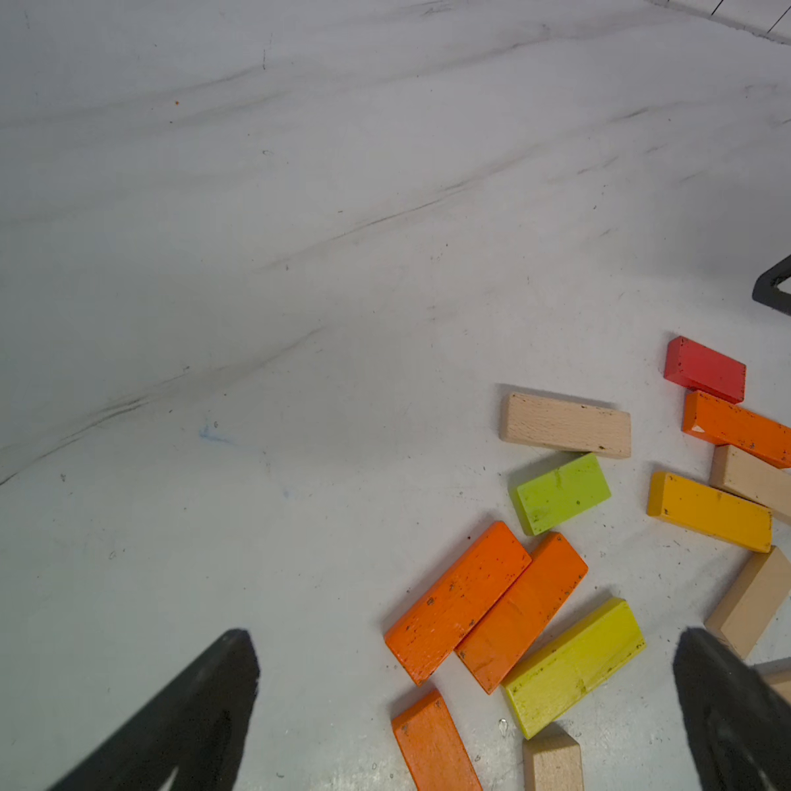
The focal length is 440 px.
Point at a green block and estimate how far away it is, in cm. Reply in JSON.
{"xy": [571, 490], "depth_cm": 28.1}
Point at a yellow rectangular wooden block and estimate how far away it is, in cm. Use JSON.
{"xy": [561, 671], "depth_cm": 25.4}
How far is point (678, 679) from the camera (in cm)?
9.2
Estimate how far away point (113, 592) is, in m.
0.22
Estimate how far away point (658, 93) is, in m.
0.41
